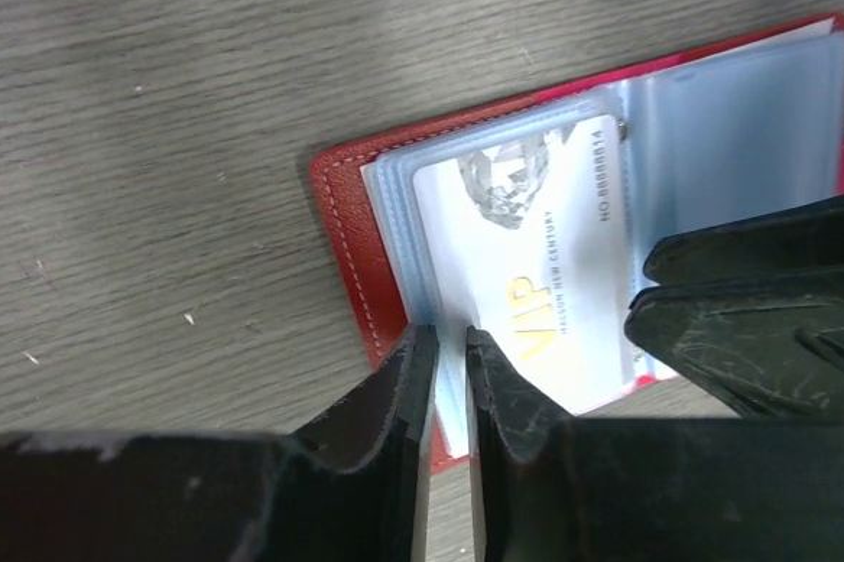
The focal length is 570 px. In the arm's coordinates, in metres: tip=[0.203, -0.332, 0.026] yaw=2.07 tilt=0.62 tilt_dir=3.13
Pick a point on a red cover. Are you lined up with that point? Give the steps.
Red cover: at (341, 198)
Going straight down, the gripper lands at: (435, 322)
Error right in the image ≈ -0.024 m
Error up in the image ≈ 0.038 m
Image right, in the arm's axes = (cos(yaw), sin(yaw)) = (cos(2.07), sin(2.07)) = (-0.479, 0.878)
Image up, in the arm's axes = (-sin(yaw), cos(yaw)) = (-0.878, -0.479)
Move = error right · image right + error up · image up = -0.024 · (-0.479, 0.878) + 0.038 · (-0.878, -0.479) = (-0.022, -0.039) m
Target = tip + move = (0.203, -0.332) + (-0.022, -0.039) = (0.181, -0.371) m
Distance to move = √((-0.022)² + (-0.039)²) = 0.045 m
Lined up (within 0.02 m)? 0.045 ≥ 0.02, so no
